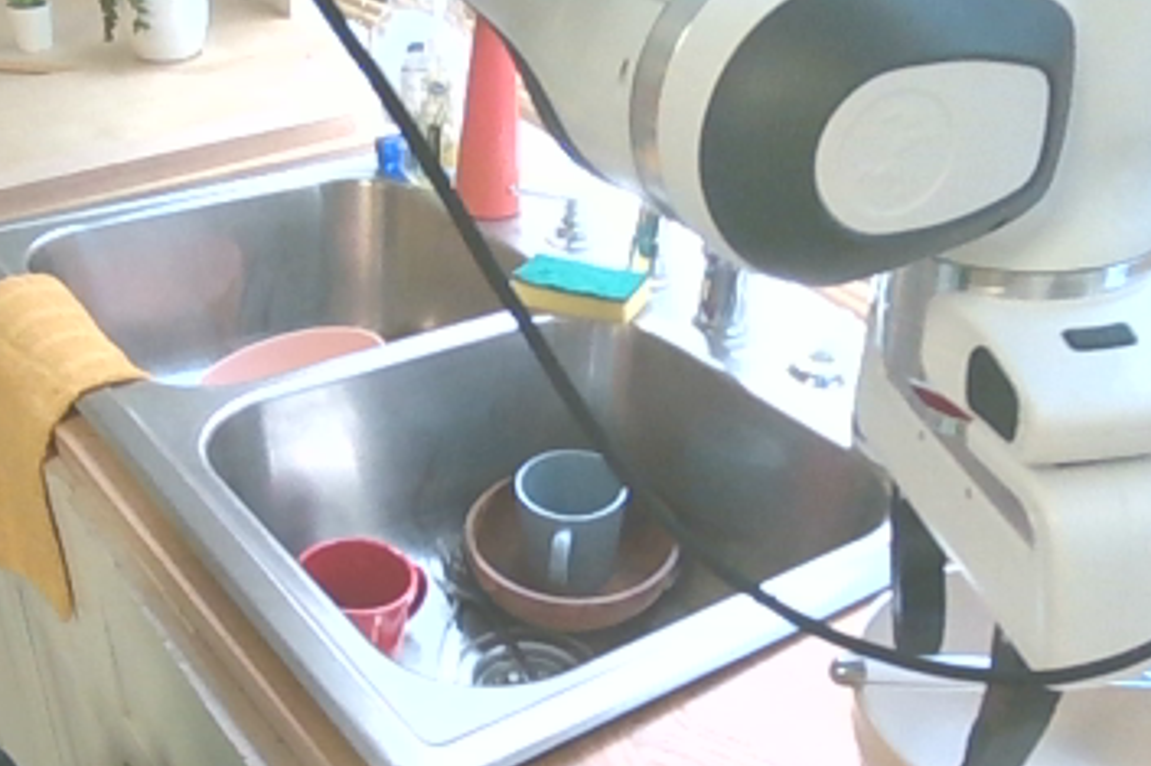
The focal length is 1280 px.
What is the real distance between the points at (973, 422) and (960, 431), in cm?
4.6
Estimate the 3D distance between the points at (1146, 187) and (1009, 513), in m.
0.109
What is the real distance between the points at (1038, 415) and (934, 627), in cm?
21.4
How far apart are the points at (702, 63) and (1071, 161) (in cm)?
12.0
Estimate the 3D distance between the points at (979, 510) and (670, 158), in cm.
18.0
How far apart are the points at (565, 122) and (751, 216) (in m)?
0.116
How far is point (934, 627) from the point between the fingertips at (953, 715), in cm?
4.4
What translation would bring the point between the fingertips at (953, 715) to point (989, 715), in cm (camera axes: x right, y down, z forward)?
-1.1, -0.8, -6.5
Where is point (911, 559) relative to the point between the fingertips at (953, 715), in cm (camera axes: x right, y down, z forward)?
-1.7, -6.7, 0.3
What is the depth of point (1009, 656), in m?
0.460
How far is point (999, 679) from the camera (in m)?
0.471
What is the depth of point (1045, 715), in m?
0.478
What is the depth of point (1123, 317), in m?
0.397
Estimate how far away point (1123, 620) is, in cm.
39.9
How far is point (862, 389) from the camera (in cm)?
56.1
